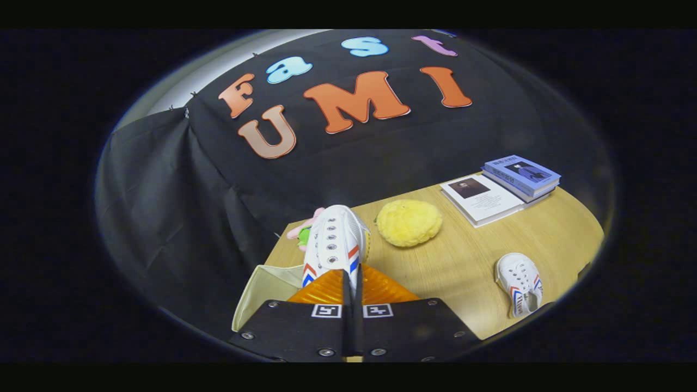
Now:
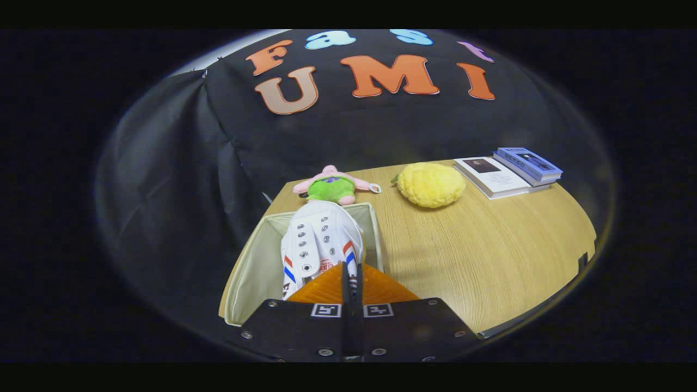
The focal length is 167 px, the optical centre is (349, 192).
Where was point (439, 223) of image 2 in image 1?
[416, 261]
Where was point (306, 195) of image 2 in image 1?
[298, 240]
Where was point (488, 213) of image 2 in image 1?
[472, 242]
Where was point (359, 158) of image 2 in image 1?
[350, 194]
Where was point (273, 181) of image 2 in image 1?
[278, 221]
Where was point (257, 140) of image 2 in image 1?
[256, 188]
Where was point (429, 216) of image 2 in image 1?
[407, 254]
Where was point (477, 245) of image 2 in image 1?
[455, 282]
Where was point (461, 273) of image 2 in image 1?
hidden
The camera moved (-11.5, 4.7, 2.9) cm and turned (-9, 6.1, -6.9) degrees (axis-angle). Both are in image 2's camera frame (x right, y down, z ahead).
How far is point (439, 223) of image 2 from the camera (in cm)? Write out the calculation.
Match in image 1: (416, 261)
Lens distortion: too large to triangulate
Estimated depth ≈ 34.7 cm
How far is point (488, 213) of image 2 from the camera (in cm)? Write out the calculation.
Match in image 1: (472, 242)
Lens distortion: too large to triangulate
Estimated depth ≈ 31.2 cm
